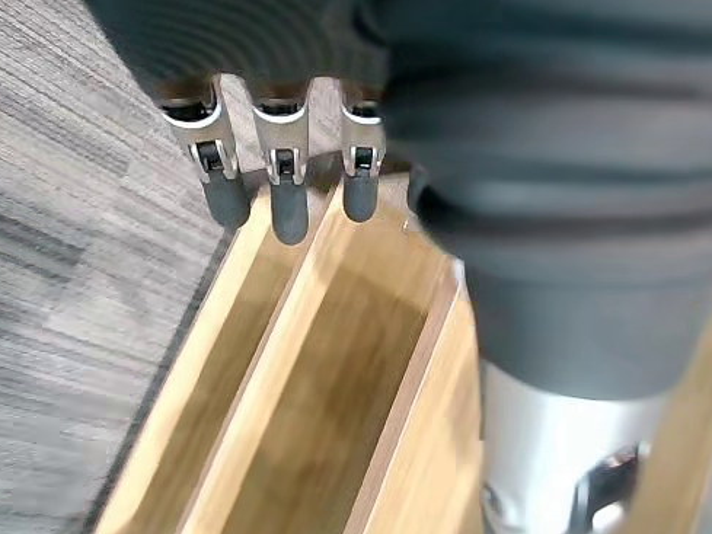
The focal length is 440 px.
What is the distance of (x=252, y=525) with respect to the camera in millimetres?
325

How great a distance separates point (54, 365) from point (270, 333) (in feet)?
1.029

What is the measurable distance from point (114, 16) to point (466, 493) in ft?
0.746

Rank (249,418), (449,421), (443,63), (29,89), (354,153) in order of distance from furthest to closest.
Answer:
(29,89) → (249,418) → (449,421) → (354,153) → (443,63)

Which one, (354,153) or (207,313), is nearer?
(354,153)

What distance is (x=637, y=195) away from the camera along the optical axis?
4.7 centimetres

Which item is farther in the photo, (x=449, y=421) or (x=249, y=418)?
(x=249, y=418)

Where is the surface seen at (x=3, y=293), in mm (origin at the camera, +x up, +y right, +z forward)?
(-28, -375, 443)

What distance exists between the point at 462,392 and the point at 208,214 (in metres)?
0.449

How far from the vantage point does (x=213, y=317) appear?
0.472m

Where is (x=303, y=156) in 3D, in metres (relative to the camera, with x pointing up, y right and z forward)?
(0.040, -0.019, 0.159)

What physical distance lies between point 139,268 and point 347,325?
0.304 metres

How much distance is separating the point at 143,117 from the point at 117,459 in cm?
41.5

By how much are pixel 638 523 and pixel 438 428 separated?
0.625 ft

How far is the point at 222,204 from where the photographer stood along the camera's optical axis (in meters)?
0.155

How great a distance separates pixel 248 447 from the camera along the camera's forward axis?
32.2 centimetres

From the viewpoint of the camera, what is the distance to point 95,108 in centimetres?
48.1

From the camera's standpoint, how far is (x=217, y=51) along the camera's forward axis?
0.073 metres

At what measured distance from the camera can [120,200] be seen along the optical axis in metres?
0.501

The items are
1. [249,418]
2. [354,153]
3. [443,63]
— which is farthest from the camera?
[249,418]

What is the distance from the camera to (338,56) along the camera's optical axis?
0.068 m

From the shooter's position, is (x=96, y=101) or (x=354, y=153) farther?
(x=96, y=101)

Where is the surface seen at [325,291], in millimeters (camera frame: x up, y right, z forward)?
(-20, -25, 350)
